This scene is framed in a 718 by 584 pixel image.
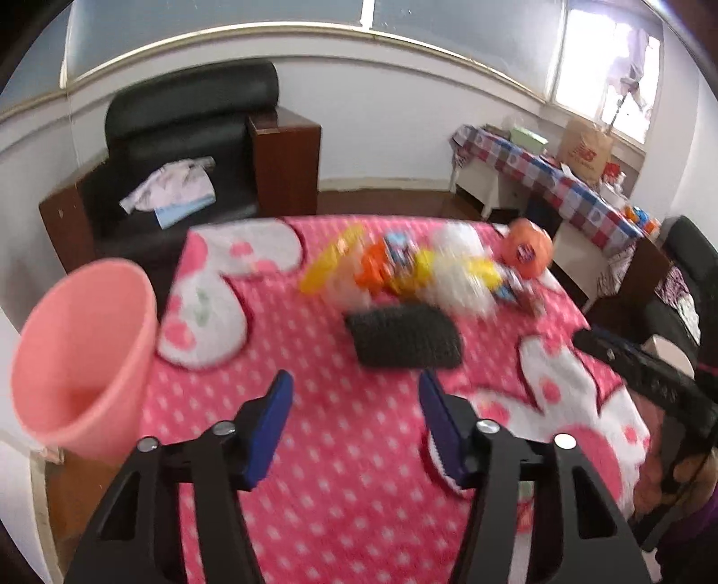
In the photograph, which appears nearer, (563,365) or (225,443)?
(225,443)

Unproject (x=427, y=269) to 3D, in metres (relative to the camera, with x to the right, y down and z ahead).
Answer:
(0.069, -0.035, 0.262)

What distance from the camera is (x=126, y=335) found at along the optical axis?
0.818 feet

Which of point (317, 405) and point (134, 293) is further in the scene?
point (134, 293)

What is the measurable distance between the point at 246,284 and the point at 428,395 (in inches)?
8.91

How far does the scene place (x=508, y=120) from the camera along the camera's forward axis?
1482 mm

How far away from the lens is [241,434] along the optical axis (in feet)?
0.232

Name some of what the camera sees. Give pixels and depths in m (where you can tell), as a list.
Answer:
- pink polka-dot blanket (340, 484): 0.154 m
- black armchair (188, 148): 0.816 m
- pink bin (86, 359)

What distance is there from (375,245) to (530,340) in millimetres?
199

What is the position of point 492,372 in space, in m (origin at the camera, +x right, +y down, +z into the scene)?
(0.126, 0.063, 0.230)

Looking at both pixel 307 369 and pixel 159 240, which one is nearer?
pixel 307 369

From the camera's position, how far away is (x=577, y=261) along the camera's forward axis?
105.4 cm

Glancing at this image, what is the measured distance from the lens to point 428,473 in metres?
0.163

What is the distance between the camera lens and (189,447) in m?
0.064

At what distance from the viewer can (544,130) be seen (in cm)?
153.2

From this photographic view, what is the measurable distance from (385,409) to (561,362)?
212 millimetres

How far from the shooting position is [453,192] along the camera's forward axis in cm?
182.1

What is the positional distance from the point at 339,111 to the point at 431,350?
145.8 cm
